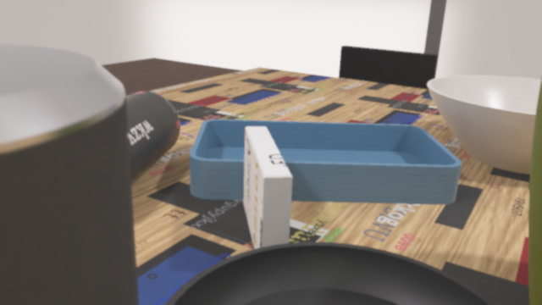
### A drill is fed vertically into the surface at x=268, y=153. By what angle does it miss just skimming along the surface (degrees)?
90

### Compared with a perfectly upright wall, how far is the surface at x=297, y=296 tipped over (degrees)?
90

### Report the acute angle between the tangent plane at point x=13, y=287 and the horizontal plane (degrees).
90

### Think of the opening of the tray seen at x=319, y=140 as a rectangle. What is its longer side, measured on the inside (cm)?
18

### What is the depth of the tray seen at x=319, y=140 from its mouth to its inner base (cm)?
2

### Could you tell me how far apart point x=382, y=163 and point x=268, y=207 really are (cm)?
19

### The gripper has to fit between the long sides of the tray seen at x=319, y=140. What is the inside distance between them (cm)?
9

